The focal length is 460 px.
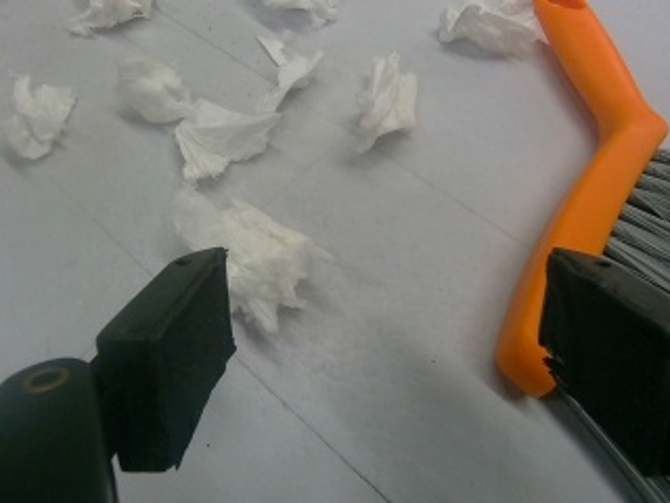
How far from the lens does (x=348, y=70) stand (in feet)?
0.662

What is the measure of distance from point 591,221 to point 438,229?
0.050 m

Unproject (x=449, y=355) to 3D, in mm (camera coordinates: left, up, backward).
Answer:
(-35, -31, -137)

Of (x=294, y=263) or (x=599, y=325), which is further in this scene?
(x=294, y=263)

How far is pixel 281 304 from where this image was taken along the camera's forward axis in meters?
0.145

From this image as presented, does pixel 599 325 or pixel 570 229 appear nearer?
pixel 599 325

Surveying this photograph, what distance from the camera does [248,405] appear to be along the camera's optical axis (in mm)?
130

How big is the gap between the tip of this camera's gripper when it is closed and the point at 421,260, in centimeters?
4.5

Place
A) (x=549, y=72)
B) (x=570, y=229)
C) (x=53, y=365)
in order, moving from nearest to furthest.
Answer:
1. (x=53, y=365)
2. (x=570, y=229)
3. (x=549, y=72)

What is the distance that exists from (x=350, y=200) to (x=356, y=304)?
4.1 centimetres

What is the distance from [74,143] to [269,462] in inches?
5.54

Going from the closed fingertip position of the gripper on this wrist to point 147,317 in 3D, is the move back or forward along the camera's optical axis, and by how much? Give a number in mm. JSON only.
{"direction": "back", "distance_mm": 40}

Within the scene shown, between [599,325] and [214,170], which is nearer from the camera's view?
[599,325]

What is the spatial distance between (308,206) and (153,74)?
87mm

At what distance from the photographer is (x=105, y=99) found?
0.191 metres

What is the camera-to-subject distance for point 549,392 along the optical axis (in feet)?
0.429

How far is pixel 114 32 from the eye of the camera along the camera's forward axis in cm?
21.3

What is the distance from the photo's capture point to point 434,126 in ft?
0.606

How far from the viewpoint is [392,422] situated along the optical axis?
12.7cm

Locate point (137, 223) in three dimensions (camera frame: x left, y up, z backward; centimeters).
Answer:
(6.9, 1.0, -16.1)

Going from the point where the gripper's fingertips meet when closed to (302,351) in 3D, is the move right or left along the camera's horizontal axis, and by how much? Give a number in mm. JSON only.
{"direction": "left", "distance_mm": 21}

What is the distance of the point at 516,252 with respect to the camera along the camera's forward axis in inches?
6.12

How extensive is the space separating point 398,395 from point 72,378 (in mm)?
89

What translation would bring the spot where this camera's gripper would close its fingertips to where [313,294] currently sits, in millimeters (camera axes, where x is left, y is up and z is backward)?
(18, -7, -34)

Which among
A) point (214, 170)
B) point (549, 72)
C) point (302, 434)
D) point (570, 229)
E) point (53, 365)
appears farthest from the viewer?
point (549, 72)

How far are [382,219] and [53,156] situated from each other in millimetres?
127

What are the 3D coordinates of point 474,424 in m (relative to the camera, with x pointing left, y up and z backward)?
(-0.039, -0.049, -0.127)
